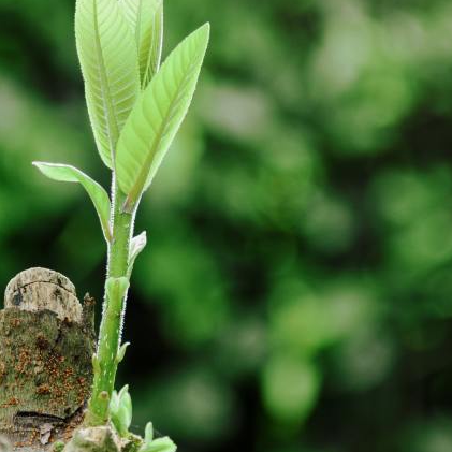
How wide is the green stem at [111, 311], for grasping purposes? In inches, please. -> In reality, the green stem at [111, 311] is 0.2 inches wide.
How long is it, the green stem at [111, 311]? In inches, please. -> Physically, the green stem at [111, 311] is about 2.1 inches in length.
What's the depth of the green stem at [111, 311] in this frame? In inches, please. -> The distance from the camera to the green stem at [111, 311] comes out to 12.1 inches.
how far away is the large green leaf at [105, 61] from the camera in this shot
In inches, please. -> From the viewpoint of this photo, the large green leaf at [105, 61] is 12.1 inches away.
